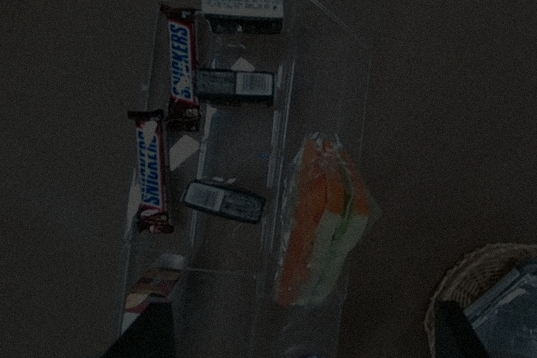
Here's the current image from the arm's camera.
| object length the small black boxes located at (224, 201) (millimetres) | 72 |
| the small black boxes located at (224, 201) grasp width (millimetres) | 28 |
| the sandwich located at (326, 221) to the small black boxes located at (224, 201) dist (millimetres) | 133 |
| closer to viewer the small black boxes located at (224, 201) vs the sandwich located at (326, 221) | sandwich |
